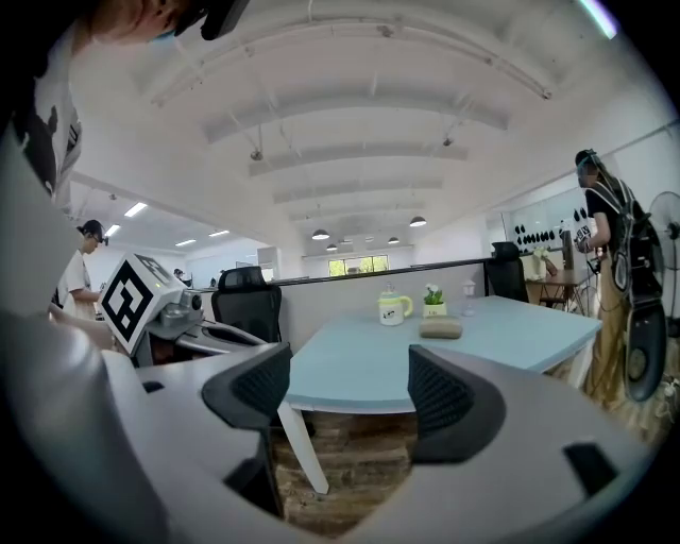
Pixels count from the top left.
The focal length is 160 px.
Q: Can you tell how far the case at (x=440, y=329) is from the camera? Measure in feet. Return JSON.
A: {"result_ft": 1.7}
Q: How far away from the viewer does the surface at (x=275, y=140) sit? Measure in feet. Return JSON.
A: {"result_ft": 7.8}
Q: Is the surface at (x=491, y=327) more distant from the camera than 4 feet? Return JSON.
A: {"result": false}
